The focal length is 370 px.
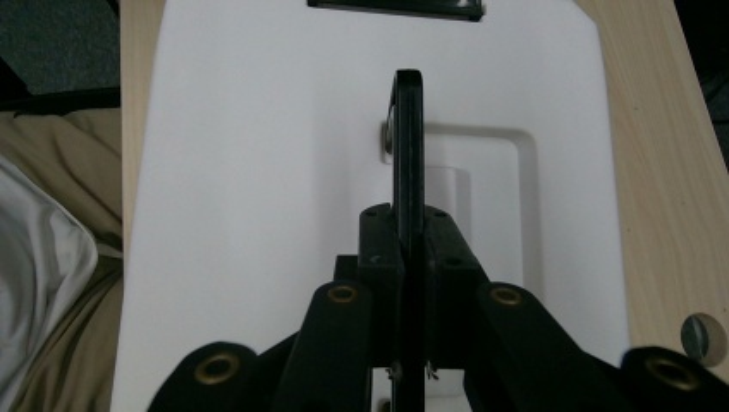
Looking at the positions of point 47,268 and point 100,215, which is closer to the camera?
point 47,268

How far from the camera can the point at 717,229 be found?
1.270 ft

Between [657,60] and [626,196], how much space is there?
0.166 metres

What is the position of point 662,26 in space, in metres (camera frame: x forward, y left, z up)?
(0.422, -0.341, 0.206)

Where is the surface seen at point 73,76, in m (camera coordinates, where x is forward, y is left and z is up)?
(0.965, 0.757, 0.342)

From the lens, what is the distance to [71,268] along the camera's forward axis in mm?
366

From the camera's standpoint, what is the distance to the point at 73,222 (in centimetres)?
37.8

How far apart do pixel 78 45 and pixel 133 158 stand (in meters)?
0.940

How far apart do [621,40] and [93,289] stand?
0.630 m

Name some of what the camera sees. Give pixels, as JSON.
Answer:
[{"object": "thin black handle", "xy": [408, 155]}]

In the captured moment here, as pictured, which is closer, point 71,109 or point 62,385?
point 62,385

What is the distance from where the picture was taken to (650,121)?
398mm

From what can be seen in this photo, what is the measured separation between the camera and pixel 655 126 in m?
0.398

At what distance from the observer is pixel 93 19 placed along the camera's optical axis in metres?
0.998

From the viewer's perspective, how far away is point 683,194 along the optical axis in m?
0.389

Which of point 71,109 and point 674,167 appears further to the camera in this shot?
point 71,109

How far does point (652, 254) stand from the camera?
0.372 m

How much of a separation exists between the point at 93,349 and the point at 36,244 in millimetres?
115
